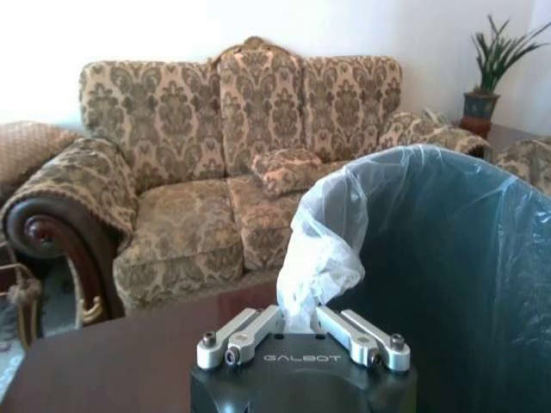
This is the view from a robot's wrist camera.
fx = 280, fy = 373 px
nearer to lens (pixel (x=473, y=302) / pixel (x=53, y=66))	pixel (x=473, y=302)
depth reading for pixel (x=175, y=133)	1.63 meters
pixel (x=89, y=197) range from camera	1.12 meters
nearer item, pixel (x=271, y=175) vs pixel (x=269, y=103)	pixel (x=271, y=175)
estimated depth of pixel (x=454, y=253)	0.25 meters
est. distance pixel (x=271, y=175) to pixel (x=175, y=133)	0.62 meters
